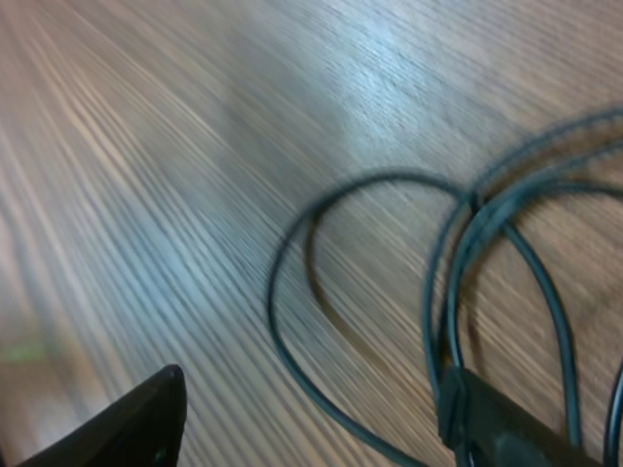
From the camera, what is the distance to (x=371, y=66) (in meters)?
0.180

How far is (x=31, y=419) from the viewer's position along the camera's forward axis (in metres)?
0.276

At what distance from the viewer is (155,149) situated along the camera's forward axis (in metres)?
0.240

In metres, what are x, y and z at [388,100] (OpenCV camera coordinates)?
(0.032, -0.056, 0.175)

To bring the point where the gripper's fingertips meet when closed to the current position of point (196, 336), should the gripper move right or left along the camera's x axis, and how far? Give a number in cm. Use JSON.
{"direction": "left", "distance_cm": 5.9}

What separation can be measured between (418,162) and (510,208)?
0.039 m

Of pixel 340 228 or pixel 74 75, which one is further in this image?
pixel 74 75

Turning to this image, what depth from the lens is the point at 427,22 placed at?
0.170m

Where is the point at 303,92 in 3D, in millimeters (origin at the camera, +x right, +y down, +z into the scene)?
(-4, -65, 196)

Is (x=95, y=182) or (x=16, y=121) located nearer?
(x=95, y=182)

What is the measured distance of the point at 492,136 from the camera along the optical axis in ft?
0.506

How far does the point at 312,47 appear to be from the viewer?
196 mm

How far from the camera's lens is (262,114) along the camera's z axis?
206mm

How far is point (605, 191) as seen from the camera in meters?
0.135

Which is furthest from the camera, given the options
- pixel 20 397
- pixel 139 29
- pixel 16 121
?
pixel 16 121

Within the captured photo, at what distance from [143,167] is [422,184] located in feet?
0.529

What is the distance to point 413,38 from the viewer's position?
0.173m

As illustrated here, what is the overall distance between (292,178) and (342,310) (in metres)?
0.064

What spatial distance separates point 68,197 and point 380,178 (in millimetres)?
213

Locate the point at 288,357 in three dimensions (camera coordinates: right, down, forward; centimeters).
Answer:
(-1.0, 5.5, 18.6)

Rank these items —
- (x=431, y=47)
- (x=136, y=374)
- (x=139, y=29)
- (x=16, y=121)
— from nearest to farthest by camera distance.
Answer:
(x=431, y=47) → (x=136, y=374) → (x=139, y=29) → (x=16, y=121)

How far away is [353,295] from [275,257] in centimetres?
4.2

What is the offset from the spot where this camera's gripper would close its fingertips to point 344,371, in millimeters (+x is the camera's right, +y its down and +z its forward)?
(12, 23, 79)

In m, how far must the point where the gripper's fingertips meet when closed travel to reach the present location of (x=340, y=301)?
0.083

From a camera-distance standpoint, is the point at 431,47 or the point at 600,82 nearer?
the point at 600,82

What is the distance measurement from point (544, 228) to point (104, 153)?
245mm

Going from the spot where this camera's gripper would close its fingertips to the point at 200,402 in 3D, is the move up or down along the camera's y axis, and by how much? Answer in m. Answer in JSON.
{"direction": "down", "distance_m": 0.049}
